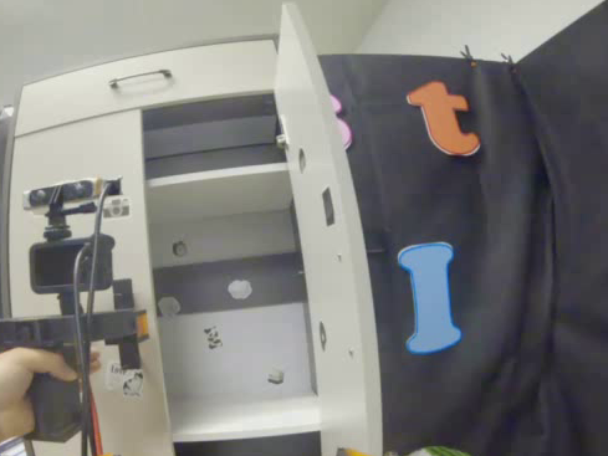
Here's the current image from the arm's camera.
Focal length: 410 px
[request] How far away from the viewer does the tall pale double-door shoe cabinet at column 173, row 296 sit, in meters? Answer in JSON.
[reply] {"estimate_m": 0.88}
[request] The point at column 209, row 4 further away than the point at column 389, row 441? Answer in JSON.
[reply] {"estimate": true}
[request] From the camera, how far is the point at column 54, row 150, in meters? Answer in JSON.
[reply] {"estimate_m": 0.60}
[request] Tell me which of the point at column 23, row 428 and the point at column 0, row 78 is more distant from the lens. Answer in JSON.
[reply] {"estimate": "point at column 0, row 78"}
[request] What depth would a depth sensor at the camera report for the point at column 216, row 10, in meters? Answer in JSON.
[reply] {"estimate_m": 1.97}
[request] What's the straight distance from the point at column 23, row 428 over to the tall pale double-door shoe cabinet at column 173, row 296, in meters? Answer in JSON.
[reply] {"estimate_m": 0.68}
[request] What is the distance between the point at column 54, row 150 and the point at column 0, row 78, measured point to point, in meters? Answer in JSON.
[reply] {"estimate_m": 2.07}
